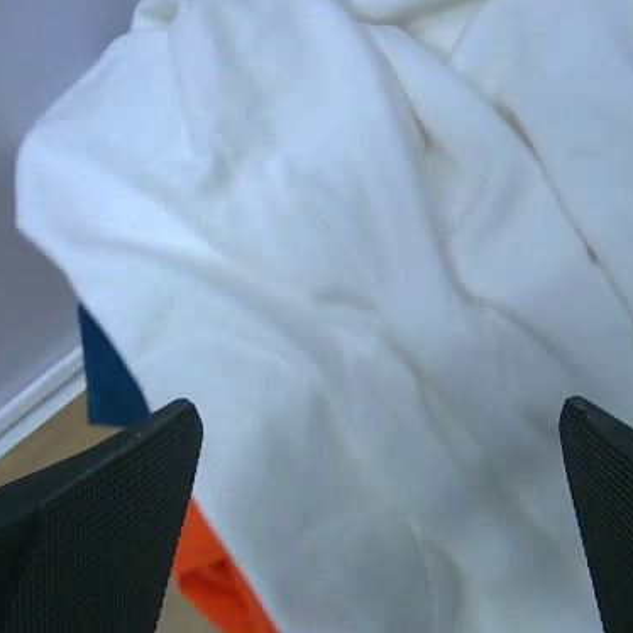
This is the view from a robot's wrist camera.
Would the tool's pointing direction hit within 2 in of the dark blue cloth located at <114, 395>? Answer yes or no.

No

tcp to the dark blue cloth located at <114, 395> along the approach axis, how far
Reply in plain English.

In the gripper's forward direction, the gap from the tips to the dark blue cloth located at <114, 395> measures 0.041 m.

